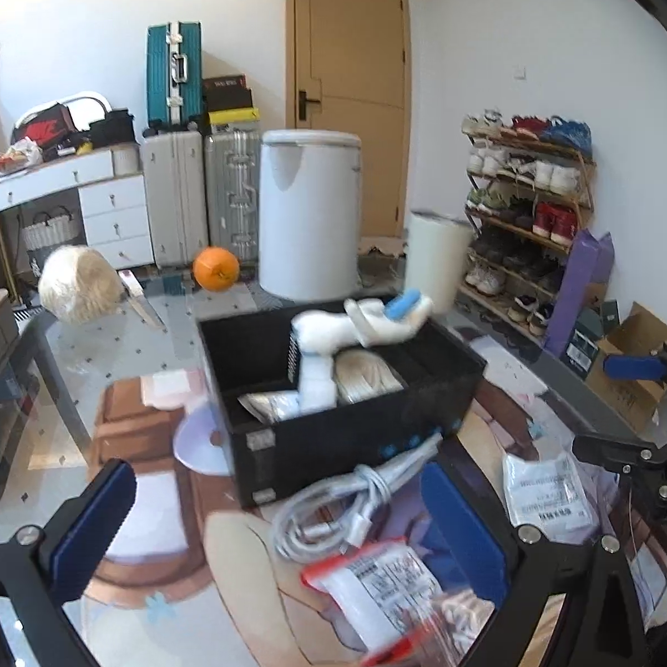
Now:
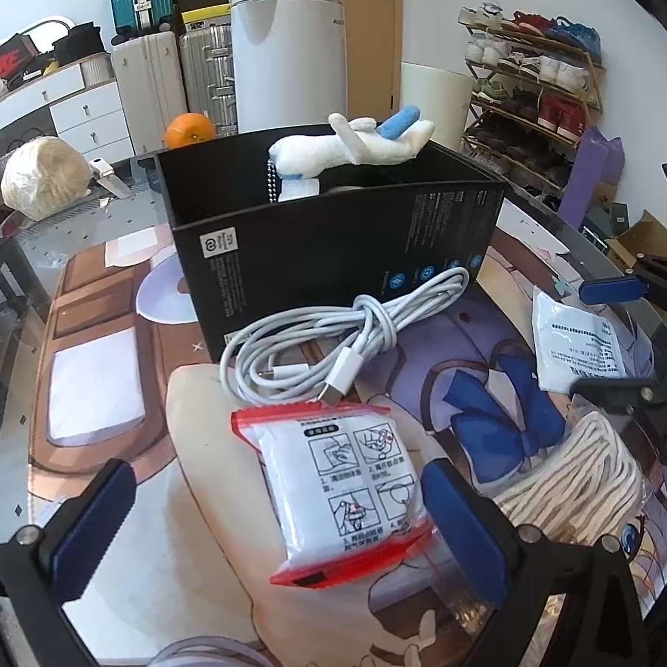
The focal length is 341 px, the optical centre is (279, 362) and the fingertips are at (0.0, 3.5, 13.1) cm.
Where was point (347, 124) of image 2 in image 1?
[360, 312]
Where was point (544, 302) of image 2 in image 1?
[515, 466]
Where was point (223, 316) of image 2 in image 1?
[255, 481]
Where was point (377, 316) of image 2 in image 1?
[377, 485]
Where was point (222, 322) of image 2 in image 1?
[253, 484]
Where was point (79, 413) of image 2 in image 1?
[129, 537]
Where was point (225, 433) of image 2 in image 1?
[255, 569]
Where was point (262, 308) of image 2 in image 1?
[284, 477]
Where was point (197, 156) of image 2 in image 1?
[233, 326]
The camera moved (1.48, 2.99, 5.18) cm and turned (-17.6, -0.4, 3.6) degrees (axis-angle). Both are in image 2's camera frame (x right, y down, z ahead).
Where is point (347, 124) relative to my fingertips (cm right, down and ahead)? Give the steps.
Match in image 1: (360, 312)
Lens distortion: too large to triangulate
Estimated depth ≈ 16.0 cm
Right of the camera ≈ 4.0 cm
Down from the camera ≈ -13.8 cm
From the fingertips = (right, down, depth) - fingertips = (4.0, -13.8, 16.0) - (0.0, 3.5, 13.1) = (4.0, -17.3, 2.9) cm
Would closing now pinch that exact spot? no
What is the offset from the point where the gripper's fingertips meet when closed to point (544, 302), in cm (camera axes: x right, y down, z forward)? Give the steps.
Match in image 1: (515, 466)
Lens distortion: too large to triangulate
Estimated depth ≈ 15.8 cm
Right of the camera ≈ 16.1 cm
Down from the camera ≈ -3.6 cm
From the fingertips = (right, down, depth) - fingertips = (16.1, -3.6, 15.8) - (0.0, 3.5, 13.1) = (16.1, -7.1, 2.7) cm
Would closing now pinch that exact spot? no
